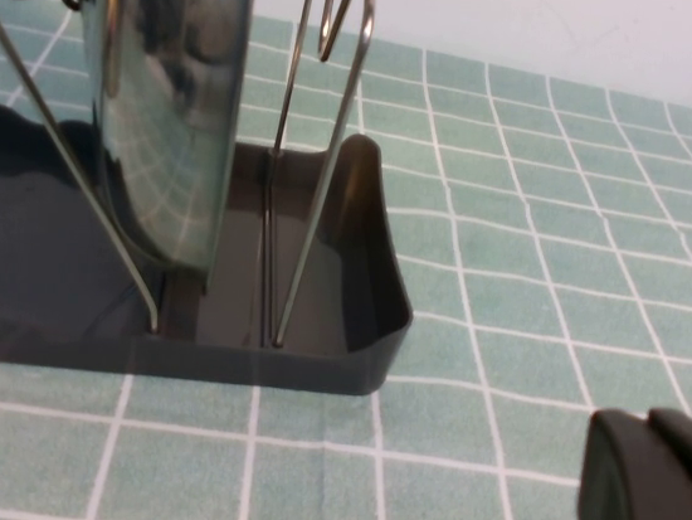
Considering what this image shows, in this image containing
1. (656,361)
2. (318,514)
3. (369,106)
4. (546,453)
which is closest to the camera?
(318,514)

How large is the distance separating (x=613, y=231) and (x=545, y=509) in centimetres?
23.0

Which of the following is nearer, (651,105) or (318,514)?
(318,514)

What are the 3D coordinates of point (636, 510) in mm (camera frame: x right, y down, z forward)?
(33, 29, 89)

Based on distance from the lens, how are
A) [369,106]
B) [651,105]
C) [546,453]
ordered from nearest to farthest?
1. [546,453]
2. [369,106]
3. [651,105]

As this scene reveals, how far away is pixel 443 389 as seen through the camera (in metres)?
0.35

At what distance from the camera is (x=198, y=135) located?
0.714 ft

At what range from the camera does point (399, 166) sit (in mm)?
479

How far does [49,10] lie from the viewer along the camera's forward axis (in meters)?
0.50

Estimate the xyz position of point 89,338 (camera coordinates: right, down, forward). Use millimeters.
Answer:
(-99, 30, 296)

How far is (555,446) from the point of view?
0.34 m

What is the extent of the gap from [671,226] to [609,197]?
4.4 centimetres

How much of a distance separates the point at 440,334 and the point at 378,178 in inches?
3.50

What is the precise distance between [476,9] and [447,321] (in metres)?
0.30

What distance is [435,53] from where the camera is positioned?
0.61 m

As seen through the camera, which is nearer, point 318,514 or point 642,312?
point 318,514

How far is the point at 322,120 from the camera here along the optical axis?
495 mm

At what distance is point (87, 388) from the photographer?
29.8 centimetres

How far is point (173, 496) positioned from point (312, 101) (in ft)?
1.00

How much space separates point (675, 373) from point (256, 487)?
0.24 meters

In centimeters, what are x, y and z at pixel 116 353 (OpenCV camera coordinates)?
(-9.1, 3.7, 30.2)

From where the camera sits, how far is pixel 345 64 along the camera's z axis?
22.00 inches

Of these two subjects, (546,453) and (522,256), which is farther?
(522,256)
